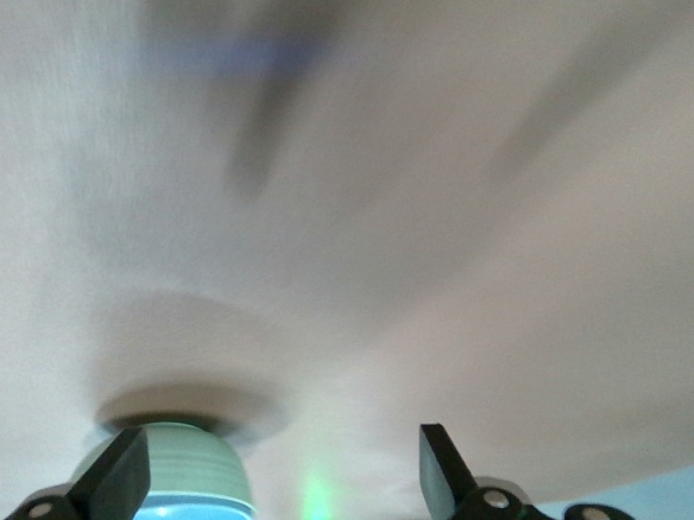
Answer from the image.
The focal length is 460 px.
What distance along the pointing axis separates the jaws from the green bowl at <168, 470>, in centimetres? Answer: 12.0 centimetres ahead.
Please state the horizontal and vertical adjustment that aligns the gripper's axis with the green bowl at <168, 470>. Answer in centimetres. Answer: You'd move 8.3 centimetres to the left and 8.7 centimetres down.
